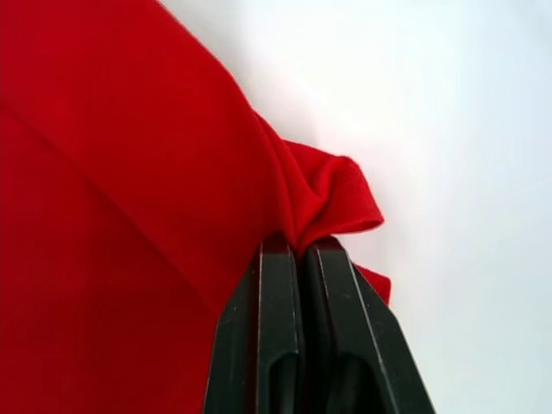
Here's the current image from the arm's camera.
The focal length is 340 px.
Q1. What's the distance to point (392, 327) from the camera position? Measure in centimetres.
A1. 6.1

Q2. which one is more distant point (390, 323) or point (306, 166)
A2. point (306, 166)

Q3. Give the depth of point (86, 172) relative to the camera. Measure in centimetres.
A3. 10.6

Q4. is point (191, 190) closer than 13 cm to the camera
A4. yes

Q5. Find the distance between point (271, 174) and the camera. Measure in centimetres.
A5. 9.3

Q6. the camera and point (216, 232) more than 20 cm apart?
A6. no

